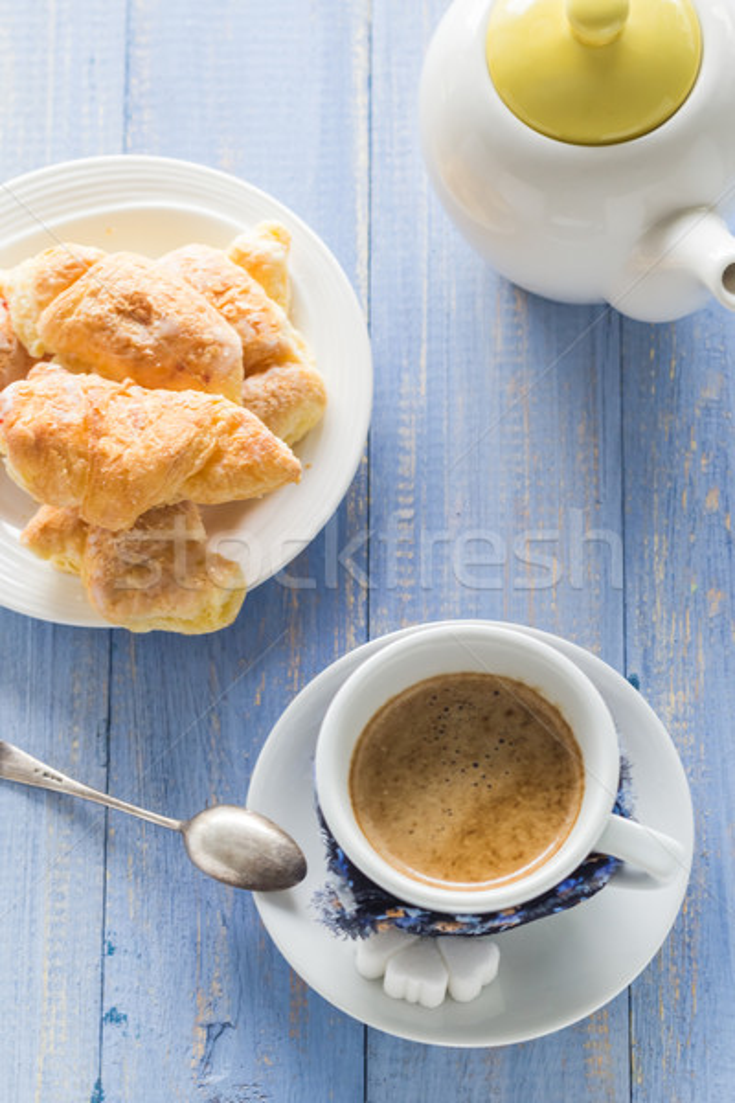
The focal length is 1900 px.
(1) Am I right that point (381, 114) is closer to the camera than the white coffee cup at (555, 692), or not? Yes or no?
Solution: No.
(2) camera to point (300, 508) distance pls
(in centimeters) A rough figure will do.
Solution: Around 65 centimeters.
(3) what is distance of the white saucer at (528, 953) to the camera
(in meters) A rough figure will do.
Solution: Around 0.62 meters.
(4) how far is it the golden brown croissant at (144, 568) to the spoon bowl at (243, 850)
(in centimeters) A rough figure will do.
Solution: Around 10 centimeters.
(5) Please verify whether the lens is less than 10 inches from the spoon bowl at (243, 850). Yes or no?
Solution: No.
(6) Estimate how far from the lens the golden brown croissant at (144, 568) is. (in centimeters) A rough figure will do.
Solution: Around 63 centimeters.
